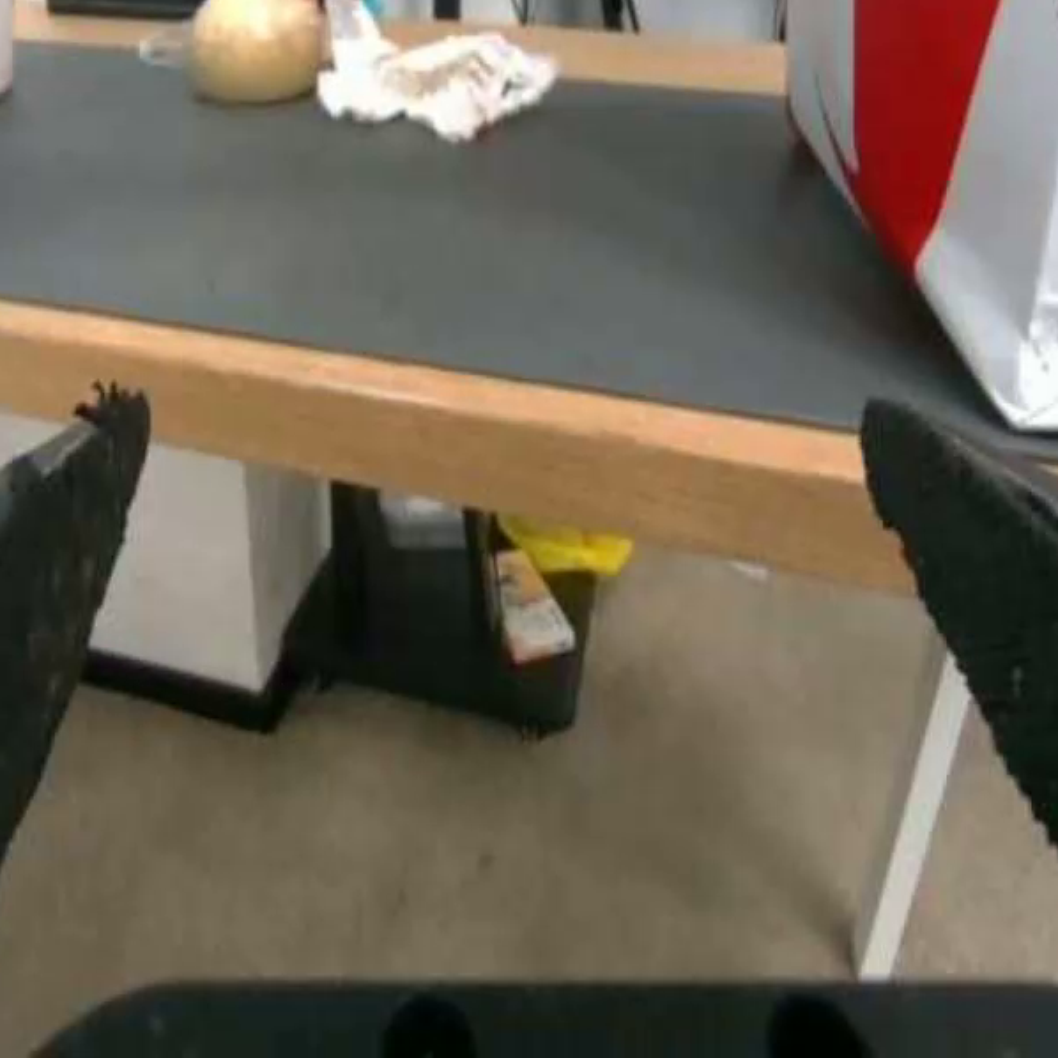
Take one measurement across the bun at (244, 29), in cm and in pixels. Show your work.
Actual size ≈ 7.5 cm
Endpoints: (193, 29), (322, 29)
Size in pixels = 322 − 193 = 129 px
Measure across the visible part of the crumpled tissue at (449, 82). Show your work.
Actual size ≈ 12.1 cm
Endpoints: (331, 58), (539, 101)
Size in pixels = √((539 − 331)² + (101 − 58)²) = 212 px
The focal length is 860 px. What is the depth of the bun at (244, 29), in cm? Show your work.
Depth = focal length × actual size ÷ size in pixels = 860 × 7.5 ÷ 129 = 50.0 cm
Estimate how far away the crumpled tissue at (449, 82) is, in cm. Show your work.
Depth = focal length × actual size ÷ size in pixels = 860 × 12.1 ÷ 212 = 49.1 cm
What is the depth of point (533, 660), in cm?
127.5
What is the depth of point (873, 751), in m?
1.249
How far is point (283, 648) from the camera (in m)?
1.309
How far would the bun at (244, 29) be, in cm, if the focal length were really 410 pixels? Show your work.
Depth = focal length × actual size ÷ size in pixels = 410 × 7.5 ÷ 129 = 23.8 cm
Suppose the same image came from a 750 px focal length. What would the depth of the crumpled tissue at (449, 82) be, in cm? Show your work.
Depth = focal length × actual size ÷ size in pixels = 750 × 12.1 ÷ 212 = 42.8 cm
